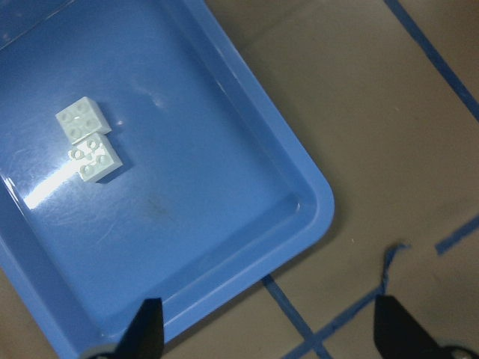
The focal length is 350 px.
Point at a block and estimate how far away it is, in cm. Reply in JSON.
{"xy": [82, 119], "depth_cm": 30.3}
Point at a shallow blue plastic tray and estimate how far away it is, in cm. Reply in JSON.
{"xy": [217, 197], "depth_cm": 31.4}
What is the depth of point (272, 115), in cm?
28.4
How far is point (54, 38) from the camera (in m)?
0.327
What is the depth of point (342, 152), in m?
0.310
